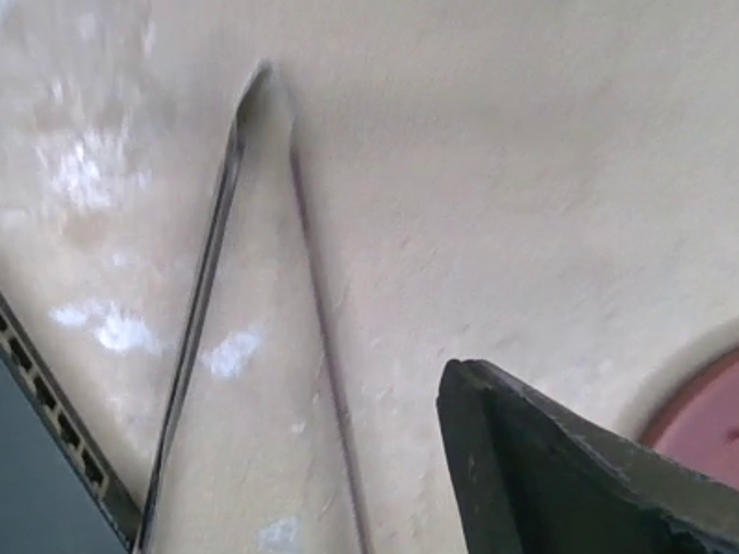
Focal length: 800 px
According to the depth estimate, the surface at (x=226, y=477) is 27.2 cm from the camera.
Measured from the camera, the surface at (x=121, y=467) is 26.6 cm away.
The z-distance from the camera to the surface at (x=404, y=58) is 24.6 cm.
